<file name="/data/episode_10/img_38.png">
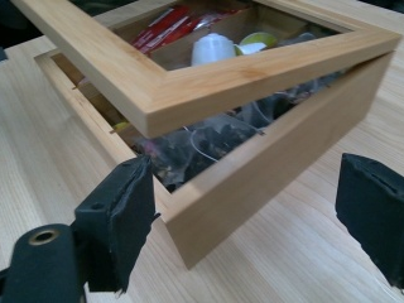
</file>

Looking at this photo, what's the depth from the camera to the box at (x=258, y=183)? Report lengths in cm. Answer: 18.5 cm
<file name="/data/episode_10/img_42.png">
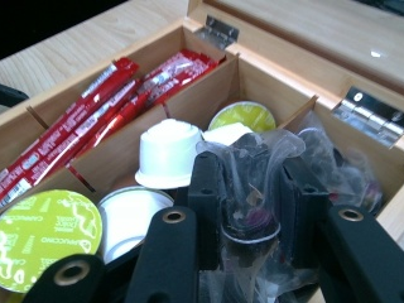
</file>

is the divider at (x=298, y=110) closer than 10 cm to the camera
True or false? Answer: false
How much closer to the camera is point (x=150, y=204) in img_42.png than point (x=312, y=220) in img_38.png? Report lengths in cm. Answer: 4.2 cm
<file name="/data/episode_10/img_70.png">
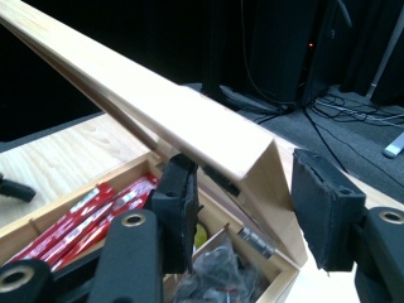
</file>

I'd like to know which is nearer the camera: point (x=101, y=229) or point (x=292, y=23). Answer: point (x=101, y=229)
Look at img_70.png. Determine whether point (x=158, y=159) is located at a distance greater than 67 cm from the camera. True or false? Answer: false
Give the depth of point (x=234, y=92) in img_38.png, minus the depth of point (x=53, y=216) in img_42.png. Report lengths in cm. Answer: -3.1 cm
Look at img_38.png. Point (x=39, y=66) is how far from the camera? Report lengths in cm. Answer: 25.6 cm
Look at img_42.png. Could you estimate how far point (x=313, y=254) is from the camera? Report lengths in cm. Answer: 7.7 cm
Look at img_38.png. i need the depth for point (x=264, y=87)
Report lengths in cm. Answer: 13.6 cm
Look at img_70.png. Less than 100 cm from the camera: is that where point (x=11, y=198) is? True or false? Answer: true
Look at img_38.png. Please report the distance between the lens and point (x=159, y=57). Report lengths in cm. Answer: 25.6 cm
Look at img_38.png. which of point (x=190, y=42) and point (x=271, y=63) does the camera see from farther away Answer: point (x=190, y=42)
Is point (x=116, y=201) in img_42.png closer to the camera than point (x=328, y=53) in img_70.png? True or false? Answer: true
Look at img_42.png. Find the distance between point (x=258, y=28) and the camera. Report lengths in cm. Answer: 19.7 cm
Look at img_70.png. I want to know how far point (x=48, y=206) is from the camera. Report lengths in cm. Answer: 29.5 cm
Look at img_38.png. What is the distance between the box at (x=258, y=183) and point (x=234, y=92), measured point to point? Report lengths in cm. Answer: 8.4 cm
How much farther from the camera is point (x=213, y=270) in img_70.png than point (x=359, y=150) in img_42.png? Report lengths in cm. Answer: 8.4 cm
